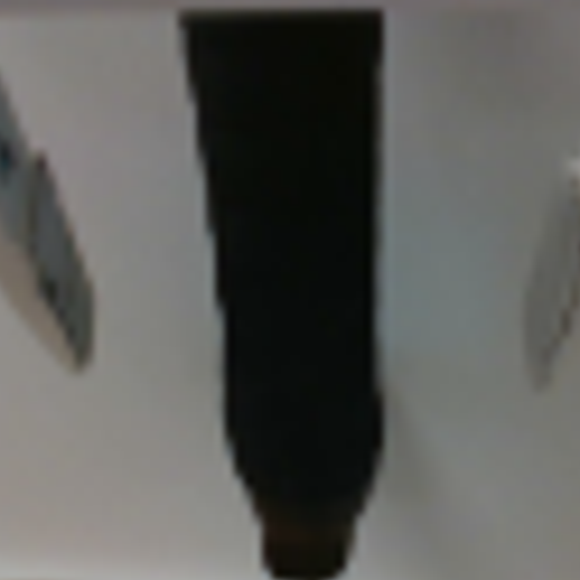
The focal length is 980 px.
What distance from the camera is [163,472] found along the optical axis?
33.8cm

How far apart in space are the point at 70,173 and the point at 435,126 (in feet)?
0.342

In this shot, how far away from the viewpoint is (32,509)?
35.2 centimetres

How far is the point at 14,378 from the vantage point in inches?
12.70

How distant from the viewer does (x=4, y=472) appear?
1.128 ft

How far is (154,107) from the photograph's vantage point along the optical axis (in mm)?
276

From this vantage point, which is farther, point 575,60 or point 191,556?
point 191,556

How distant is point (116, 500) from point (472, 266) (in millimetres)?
154

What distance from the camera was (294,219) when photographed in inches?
6.95

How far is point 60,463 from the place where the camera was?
0.340 meters

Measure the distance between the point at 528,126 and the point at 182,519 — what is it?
0.185 meters

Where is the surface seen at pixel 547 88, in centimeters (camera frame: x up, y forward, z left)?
(5.2, 25.4, -6.6)

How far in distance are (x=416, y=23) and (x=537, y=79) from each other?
0.034 metres

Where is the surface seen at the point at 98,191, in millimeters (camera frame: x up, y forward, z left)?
(28, 289, 55)

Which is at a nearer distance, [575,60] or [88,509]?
[575,60]

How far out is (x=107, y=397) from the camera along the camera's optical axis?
32.3 cm

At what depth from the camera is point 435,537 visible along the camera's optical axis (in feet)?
1.107

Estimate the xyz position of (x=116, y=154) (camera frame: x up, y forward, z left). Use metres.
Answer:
(0.038, 0.284, 0.049)

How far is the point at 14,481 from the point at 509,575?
6.95 inches
